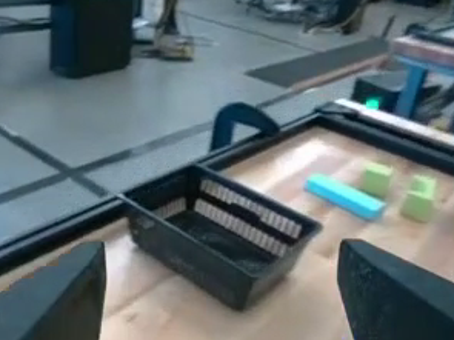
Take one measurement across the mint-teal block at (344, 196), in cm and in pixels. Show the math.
Physical span ≈ 9.4 cm
Edges: (308, 179), (380, 213)
Span in the image = √((380 - 308)² + (213 - 179)²) = 80 px
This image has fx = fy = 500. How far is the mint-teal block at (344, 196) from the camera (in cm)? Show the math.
Depth = focal length × physical span / span in the image = 500 × 9.4 / 80 = 58.8 cm
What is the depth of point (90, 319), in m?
0.090
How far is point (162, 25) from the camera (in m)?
4.253
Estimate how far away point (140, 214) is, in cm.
44.0
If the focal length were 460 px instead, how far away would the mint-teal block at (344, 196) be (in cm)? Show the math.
Depth = focal length × physical span / span in the image = 460 × 9.4 / 80 = 54.0 cm
